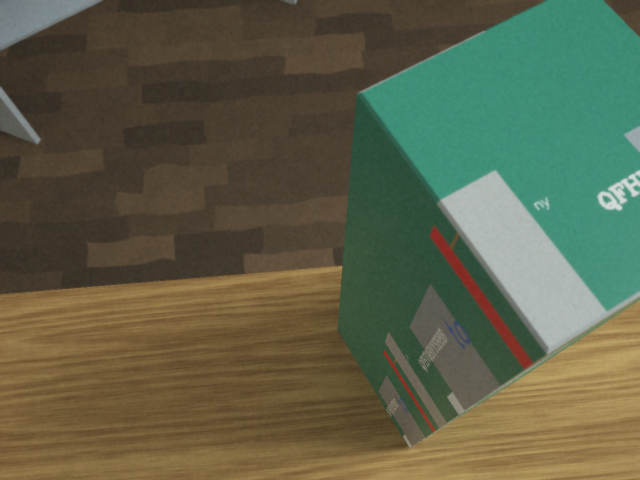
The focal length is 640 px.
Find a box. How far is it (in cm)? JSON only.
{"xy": [492, 209], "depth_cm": 13.3}
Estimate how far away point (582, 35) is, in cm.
15.0
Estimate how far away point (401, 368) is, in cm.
24.2
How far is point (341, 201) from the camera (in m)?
1.357
